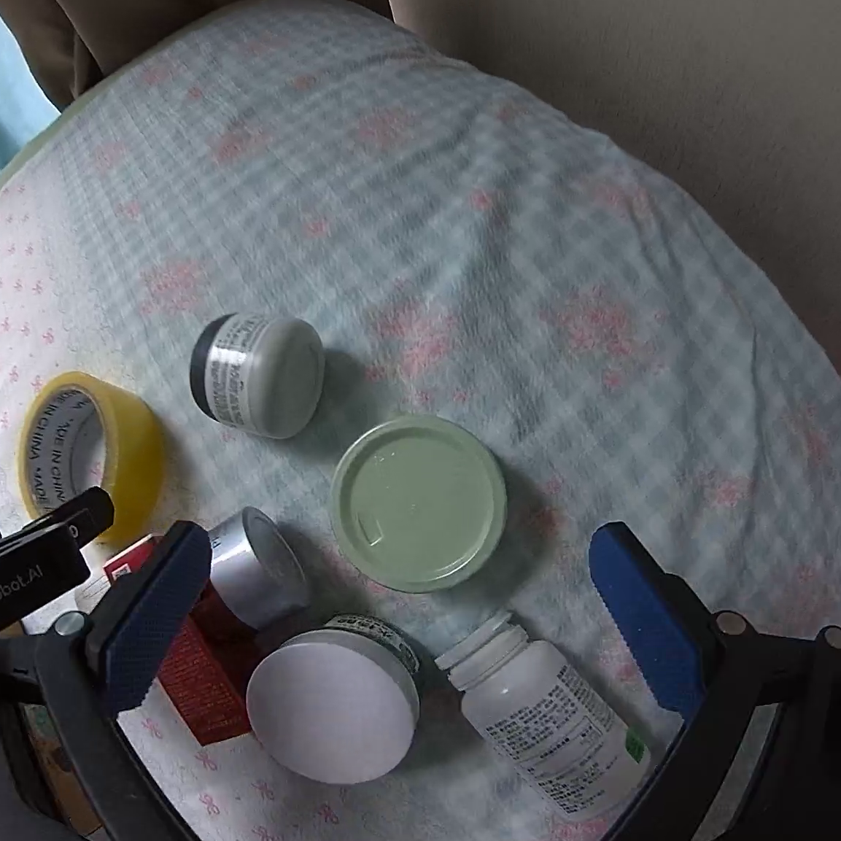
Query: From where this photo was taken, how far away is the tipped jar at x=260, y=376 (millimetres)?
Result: 177
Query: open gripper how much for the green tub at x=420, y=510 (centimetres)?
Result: 7
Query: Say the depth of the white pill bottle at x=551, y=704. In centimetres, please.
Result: 14
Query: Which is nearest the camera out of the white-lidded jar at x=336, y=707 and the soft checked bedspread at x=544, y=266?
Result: white-lidded jar
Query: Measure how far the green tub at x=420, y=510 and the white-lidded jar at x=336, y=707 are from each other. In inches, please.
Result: 3
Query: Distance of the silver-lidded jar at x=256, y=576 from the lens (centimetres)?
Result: 16
